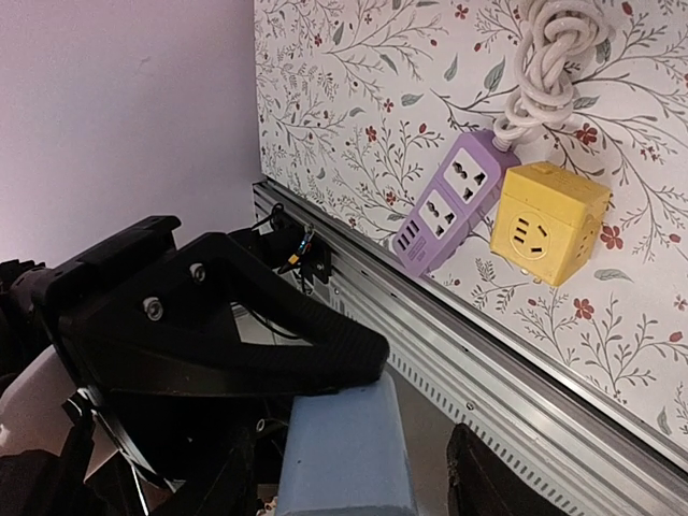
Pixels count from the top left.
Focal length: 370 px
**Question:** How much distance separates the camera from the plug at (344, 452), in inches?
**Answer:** roughly 2.5 inches

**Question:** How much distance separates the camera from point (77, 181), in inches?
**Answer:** roughly 21.9 inches

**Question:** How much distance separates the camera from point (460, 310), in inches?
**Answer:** roughly 15.2 inches

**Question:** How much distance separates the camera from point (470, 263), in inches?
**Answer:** roughly 13.3 inches

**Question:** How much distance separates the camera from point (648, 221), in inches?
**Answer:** roughly 7.3 inches

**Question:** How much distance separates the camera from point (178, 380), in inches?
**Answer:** roughly 3.2 inches

